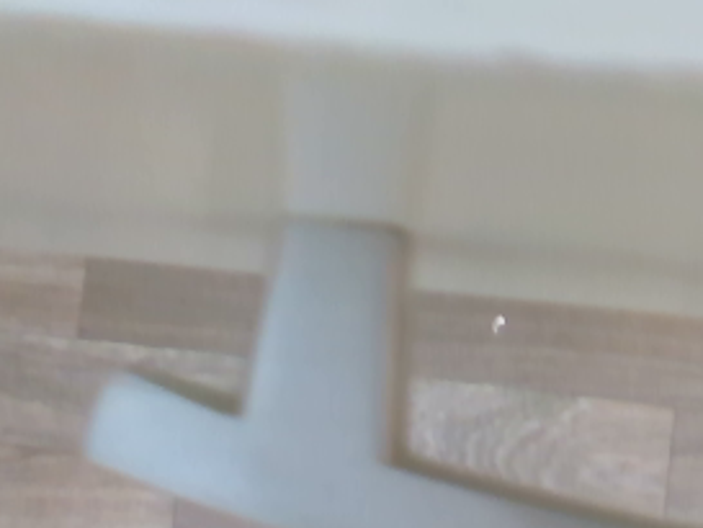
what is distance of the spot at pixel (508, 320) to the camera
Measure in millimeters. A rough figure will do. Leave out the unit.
887
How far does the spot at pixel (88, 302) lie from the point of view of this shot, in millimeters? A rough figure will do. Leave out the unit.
927
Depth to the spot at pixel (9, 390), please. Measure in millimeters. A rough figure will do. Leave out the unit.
930
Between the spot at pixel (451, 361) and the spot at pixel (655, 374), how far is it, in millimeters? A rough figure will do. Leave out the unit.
116
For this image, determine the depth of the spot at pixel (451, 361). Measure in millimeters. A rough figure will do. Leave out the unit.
889
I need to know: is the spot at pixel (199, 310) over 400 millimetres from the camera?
yes
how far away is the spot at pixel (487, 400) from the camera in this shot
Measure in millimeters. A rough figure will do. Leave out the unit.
884
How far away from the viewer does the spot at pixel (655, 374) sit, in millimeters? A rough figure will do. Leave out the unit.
870
